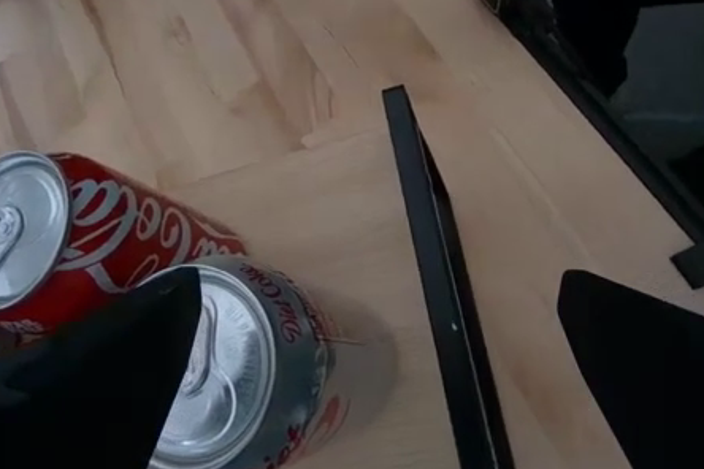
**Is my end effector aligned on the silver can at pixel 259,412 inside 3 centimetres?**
no

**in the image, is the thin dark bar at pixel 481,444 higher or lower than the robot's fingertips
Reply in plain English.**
In the image, the thin dark bar at pixel 481,444 appears lower than the robot's fingertips.

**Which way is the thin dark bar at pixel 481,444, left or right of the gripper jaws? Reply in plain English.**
To reach the thin dark bar at pixel 481,444, the hand has to go right.

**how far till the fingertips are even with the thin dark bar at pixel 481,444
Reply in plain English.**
To be level with the thin dark bar at pixel 481,444, the gripper must still advance 2.0 inches.

